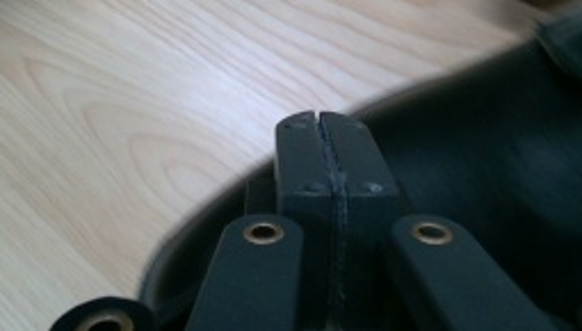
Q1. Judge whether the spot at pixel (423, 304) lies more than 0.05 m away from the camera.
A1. Yep

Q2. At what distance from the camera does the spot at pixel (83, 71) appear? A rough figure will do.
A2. 0.22 m

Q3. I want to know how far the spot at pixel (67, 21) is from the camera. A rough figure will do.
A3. 0.24 m

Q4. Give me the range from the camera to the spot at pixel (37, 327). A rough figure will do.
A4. 0.18 m

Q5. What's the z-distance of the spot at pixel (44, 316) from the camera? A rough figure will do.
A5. 0.18 m

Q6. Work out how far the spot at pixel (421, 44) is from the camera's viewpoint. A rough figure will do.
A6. 0.20 m

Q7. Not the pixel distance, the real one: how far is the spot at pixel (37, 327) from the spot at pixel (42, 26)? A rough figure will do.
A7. 0.14 m

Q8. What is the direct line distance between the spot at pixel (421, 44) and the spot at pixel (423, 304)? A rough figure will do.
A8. 0.16 m

